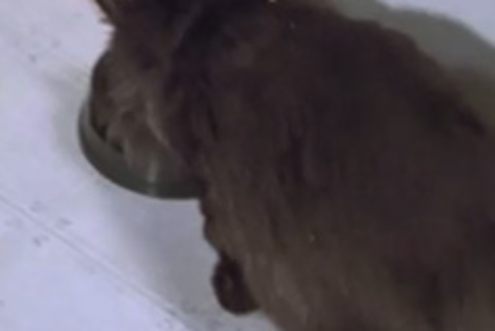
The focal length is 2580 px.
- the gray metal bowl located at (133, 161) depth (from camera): 207.7 centimeters
